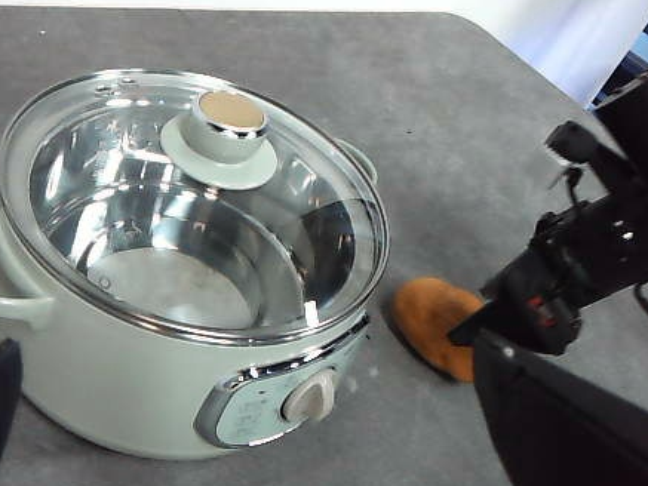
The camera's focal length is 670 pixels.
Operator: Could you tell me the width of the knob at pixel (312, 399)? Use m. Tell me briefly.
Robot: Measured across, the knob at pixel (312, 399) comes to 0.026 metres.
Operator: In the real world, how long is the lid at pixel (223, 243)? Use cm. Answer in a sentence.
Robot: The estimated length of the lid at pixel (223, 243) is 23.4 centimetres.
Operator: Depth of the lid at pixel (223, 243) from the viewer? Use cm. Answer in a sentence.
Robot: In this image, the depth of the lid at pixel (223, 243) is roughly 53.1 centimetres.
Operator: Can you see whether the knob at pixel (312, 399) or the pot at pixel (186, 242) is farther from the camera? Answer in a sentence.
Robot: Out of the knob at pixel (312, 399) and the pot at pixel (186, 242), the one further from the camera is the pot.
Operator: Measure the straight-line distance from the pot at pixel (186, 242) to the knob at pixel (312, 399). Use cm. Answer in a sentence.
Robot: From the pot at pixel (186, 242) to the knob at pixel (312, 399) it is 20.0 centimetres.
